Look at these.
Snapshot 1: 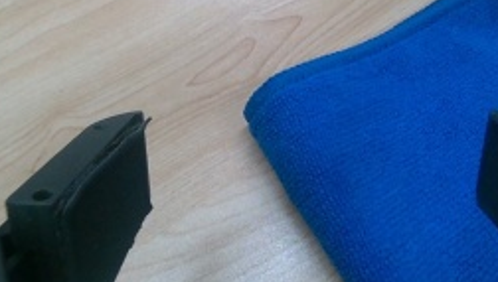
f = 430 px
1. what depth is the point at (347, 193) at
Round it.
15 centimeters
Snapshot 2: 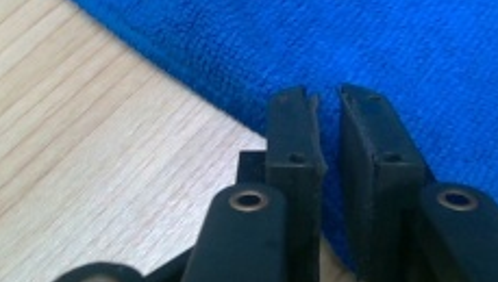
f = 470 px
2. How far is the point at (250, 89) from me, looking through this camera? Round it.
12 centimeters
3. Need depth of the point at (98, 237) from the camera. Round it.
11 centimeters
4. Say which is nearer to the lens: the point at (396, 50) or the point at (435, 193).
the point at (435, 193)
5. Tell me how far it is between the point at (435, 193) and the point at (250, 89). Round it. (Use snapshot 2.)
6 centimeters
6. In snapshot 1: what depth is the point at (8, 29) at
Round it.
20 centimeters
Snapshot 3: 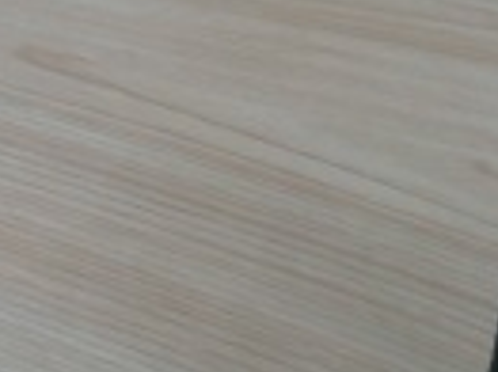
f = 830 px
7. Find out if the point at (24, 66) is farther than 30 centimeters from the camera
no
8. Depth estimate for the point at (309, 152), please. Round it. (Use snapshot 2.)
8 centimeters
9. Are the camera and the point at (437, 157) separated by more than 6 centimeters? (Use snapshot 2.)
yes
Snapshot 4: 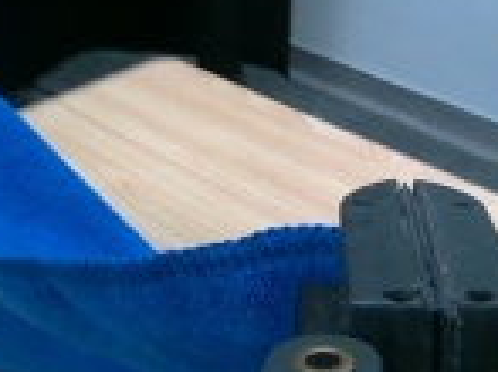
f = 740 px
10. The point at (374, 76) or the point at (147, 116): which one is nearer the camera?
the point at (147, 116)
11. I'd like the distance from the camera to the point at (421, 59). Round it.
180 centimeters
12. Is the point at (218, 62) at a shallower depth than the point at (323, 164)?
no
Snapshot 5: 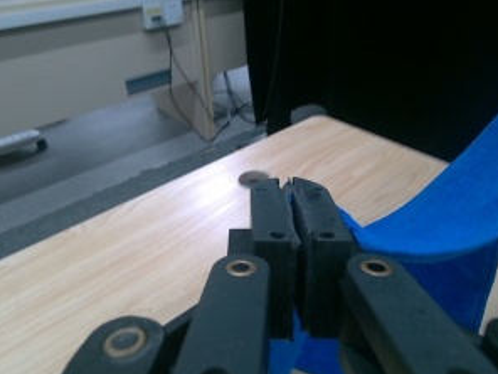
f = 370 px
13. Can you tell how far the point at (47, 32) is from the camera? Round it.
124 centimeters
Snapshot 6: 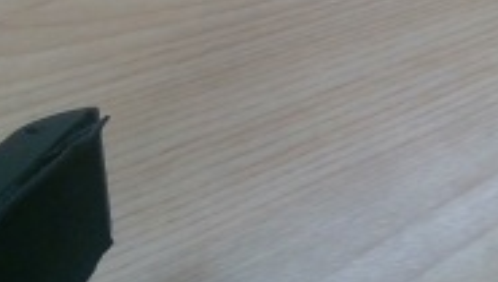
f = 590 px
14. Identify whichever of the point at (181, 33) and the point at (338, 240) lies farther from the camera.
the point at (181, 33)
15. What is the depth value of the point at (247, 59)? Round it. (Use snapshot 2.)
12 centimeters
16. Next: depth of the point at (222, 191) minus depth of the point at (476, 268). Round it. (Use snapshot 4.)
50 centimeters
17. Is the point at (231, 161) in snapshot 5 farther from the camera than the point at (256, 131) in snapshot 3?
yes
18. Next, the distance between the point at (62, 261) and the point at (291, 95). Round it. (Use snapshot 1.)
10 centimeters
